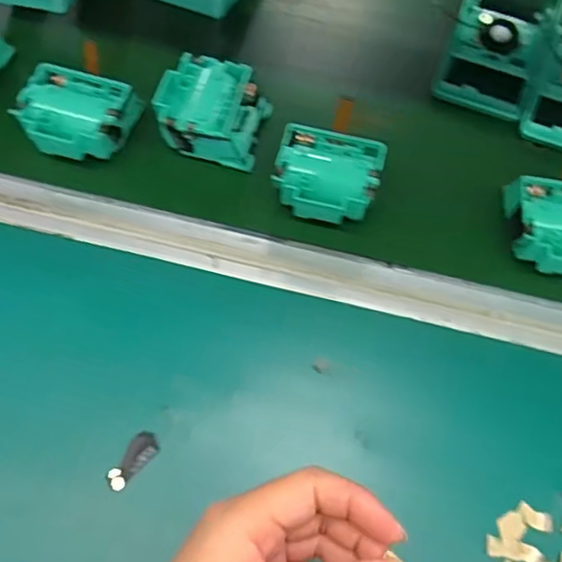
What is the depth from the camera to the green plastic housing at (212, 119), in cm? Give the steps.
Edges: (157, 86), (270, 117)
Physical size across the view ≈ 9.4 cm
Size in pixels = √((270 - 157)² + (117 - 86)²) = 117 px
Focal length ≈ 600 px
Depth = focal length · physical size / size in pixels = 600 · 9.4 / 117 = 48.2 cm
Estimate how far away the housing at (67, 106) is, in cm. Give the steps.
Edges: (15, 100), (132, 130)
Physical size across the view ≈ 9.5 cm
Size in pixels = √((132 - 15)² + (130 - 100)²) = 121 px
Depth = focal length · physical size / size in pixels = 600 · 9.5 / 121 = 47.1 cm
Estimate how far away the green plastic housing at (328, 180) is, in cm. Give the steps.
Edges: (274, 163), (379, 186)
Physical size across the view ≈ 8.1 cm
Size in pixels = √((379 - 274)² + (186 - 163)²) = 107 px
Depth = focal length · physical size / size in pixels = 600 · 8.1 / 107 = 45.4 cm
